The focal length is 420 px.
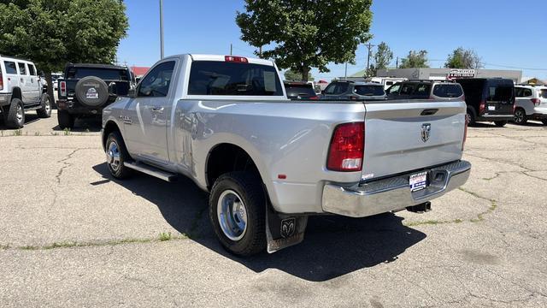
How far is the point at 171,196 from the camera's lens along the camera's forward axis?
19.0ft

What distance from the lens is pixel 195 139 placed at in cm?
429

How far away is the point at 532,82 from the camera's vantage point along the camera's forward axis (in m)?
48.2

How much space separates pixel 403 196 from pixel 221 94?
2.65m

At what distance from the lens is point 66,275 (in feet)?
11.5

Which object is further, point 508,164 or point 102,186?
point 508,164

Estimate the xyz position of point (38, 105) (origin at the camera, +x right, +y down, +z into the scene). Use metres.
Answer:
(-8.41, -1.73, 14.88)

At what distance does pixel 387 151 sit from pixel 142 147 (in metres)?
3.52

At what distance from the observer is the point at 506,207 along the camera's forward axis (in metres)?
5.81

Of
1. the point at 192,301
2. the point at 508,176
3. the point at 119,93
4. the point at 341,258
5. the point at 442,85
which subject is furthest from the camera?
the point at 442,85

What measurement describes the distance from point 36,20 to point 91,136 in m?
9.12

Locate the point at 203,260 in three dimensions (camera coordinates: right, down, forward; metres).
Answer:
(-0.64, 0.99, 3.85)

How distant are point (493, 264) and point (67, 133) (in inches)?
431

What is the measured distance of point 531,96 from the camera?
18266 mm

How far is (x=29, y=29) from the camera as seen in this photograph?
673 inches

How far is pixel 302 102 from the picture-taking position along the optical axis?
10.7 ft

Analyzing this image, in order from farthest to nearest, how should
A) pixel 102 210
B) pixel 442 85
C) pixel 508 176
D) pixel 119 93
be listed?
pixel 442 85 > pixel 508 176 > pixel 119 93 > pixel 102 210

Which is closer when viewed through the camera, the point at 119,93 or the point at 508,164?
the point at 119,93

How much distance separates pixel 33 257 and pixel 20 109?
10.3 m

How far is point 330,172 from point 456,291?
148 cm

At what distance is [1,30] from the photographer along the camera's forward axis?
17.7 m

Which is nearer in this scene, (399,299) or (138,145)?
(399,299)

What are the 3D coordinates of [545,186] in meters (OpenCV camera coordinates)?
(4.69, 0.55, 7.15)
